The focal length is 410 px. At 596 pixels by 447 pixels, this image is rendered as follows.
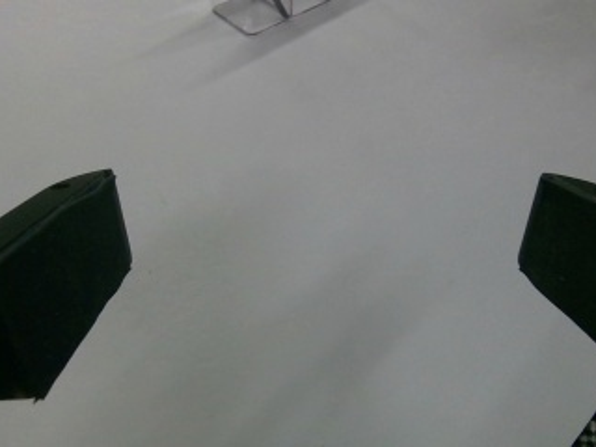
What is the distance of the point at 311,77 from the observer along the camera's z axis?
0.957 feet

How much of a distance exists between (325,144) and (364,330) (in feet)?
0.395

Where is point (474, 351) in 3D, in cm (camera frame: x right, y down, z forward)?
(7.8, 5.7, 17.8)

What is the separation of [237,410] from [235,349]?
0.026 meters

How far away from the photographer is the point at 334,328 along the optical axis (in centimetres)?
18.4

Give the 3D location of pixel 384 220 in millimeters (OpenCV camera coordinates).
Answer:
(47, -1, 219)

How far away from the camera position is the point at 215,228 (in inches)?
8.53

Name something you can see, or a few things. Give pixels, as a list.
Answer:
- clear organiser [267,15]

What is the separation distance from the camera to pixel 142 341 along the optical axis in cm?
18.1

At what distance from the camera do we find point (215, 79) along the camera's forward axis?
11.47 inches

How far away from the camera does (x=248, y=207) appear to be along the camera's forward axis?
0.738 feet

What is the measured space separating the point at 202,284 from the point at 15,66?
0.243m

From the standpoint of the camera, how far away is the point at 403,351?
7.03 inches

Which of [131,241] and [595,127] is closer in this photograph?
[131,241]

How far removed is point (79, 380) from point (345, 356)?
0.375ft

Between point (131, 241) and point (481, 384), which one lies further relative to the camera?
point (131, 241)

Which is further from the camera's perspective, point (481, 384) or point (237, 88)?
point (237, 88)

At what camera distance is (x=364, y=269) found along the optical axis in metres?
0.203
